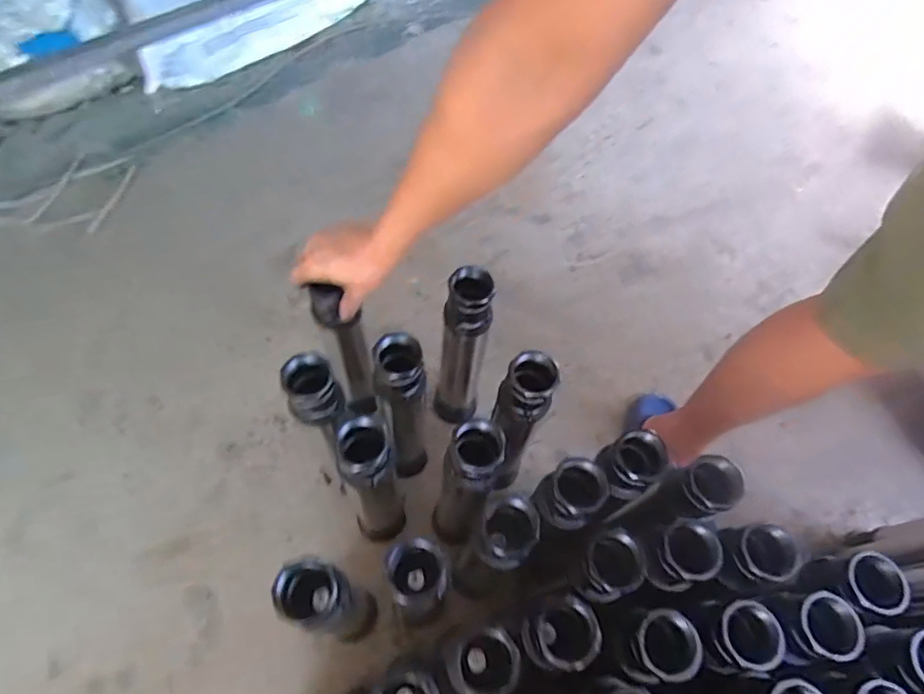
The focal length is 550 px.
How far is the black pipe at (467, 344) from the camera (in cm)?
80.4
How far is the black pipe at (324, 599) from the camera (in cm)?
64.1
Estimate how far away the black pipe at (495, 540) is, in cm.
67.2
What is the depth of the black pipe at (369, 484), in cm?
69.0
